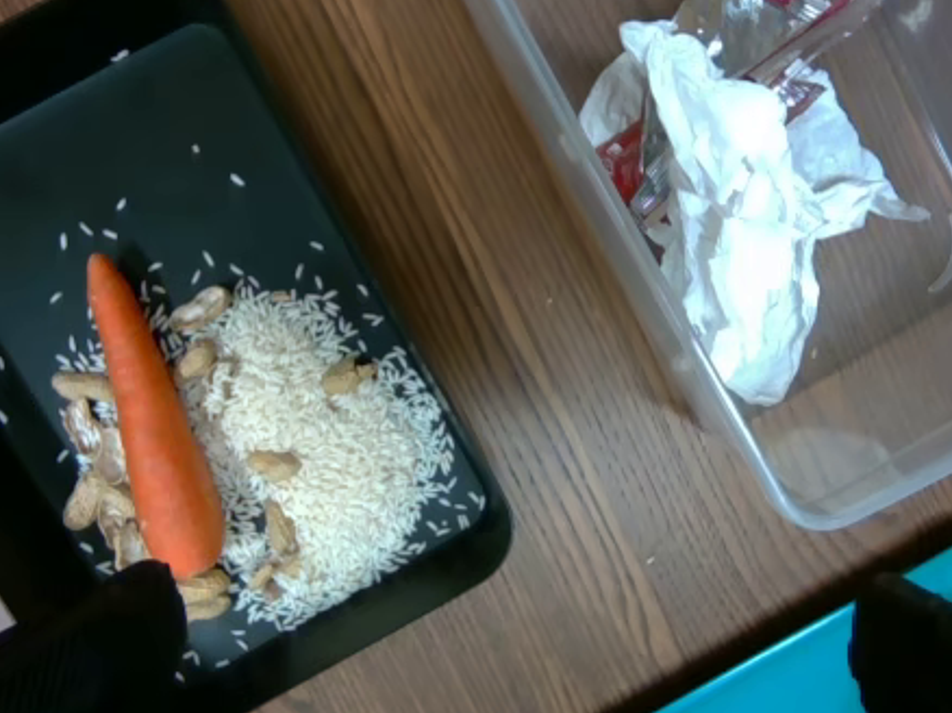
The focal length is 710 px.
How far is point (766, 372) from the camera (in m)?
0.30
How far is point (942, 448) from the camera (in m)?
0.23
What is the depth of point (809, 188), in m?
0.27
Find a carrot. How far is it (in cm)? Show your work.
Pixel: (166, 466)
Edges: (107, 257), (197, 573)
Size in the image = √((197 - 107)² + (573 - 257)²) = 329 px
Real size ≈ 13.4 cm
Depth = focal length · real size / size in the image = 710 · 13.4 / 329 = 28.9 cm
